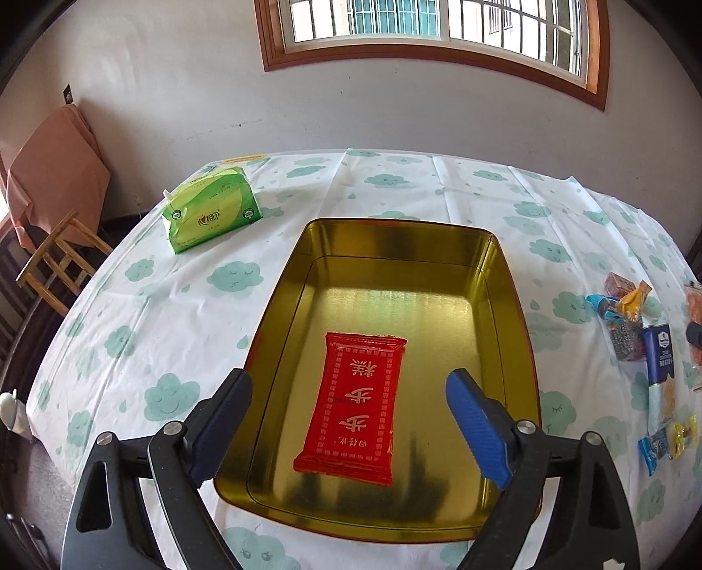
Q: how about the green tissue pack, is it farther than 400 mm from the camera
Answer yes or no.
A: No.
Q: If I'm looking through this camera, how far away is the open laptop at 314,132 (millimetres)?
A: Not in frame.
Q: is there a red packet here
Answer yes or no.
A: Yes.
Q: Point to the gold tin, then give the depth in millimetres.
A: 505,281, 193 mm
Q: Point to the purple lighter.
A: No purple lighter in view.
